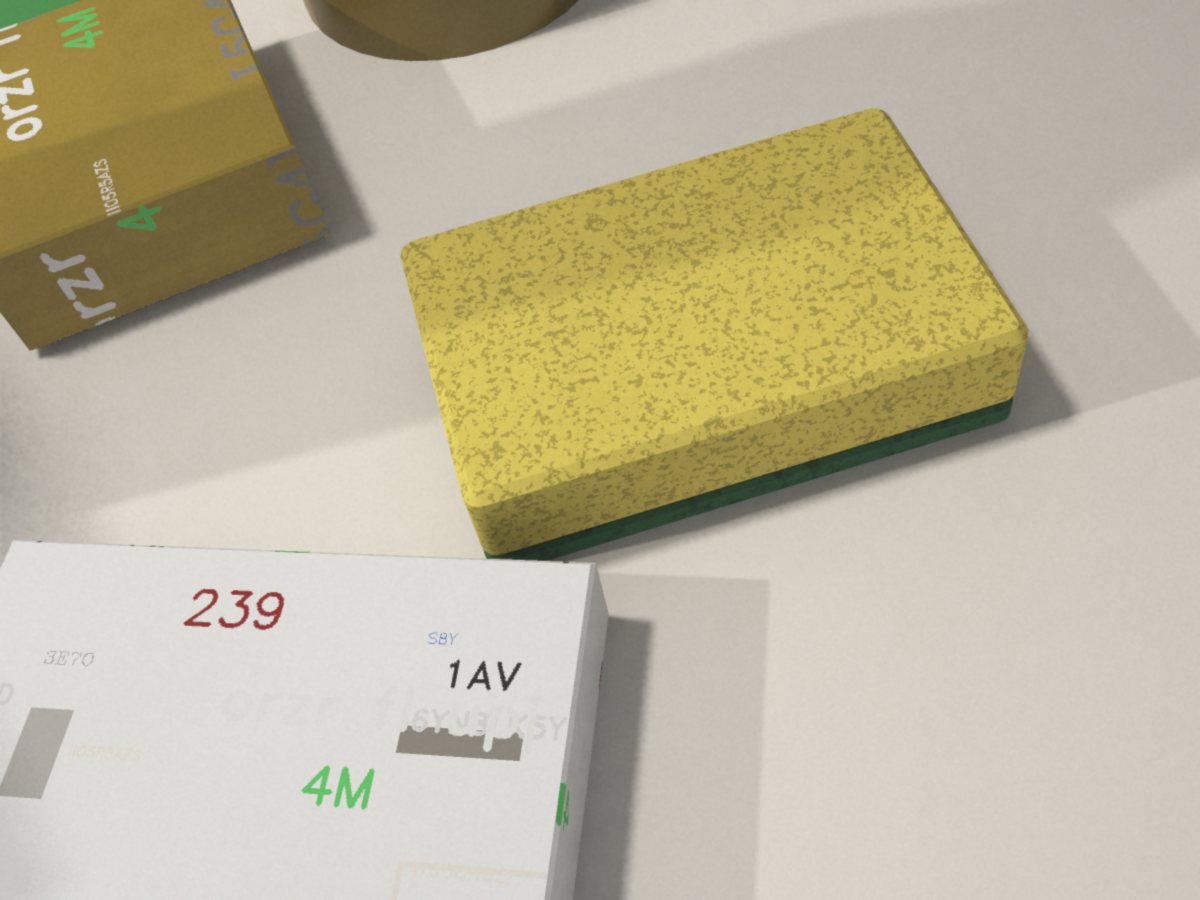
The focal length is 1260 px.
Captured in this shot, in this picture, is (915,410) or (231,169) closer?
(915,410)

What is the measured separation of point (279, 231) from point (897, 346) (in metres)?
0.150

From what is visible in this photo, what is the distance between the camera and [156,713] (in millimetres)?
216

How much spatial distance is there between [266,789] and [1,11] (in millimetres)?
286

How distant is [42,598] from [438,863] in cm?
9.4

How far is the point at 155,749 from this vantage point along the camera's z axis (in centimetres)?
21.2

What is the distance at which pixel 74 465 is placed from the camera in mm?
277

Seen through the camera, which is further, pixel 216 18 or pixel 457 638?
pixel 216 18

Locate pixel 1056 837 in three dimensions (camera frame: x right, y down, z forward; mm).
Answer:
(75, 63, 206)

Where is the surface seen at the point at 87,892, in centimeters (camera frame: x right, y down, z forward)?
(-8.1, 7.0, 19.9)

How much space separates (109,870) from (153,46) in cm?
20.2

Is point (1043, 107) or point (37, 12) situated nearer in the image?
point (1043, 107)

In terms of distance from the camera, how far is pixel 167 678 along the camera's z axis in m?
0.220

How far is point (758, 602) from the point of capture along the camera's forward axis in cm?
23.7

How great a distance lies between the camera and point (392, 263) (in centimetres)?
30.1

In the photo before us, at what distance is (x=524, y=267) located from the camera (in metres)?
0.257

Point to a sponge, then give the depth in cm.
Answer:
(707, 336), 24.1 cm

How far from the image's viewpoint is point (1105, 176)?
289 mm
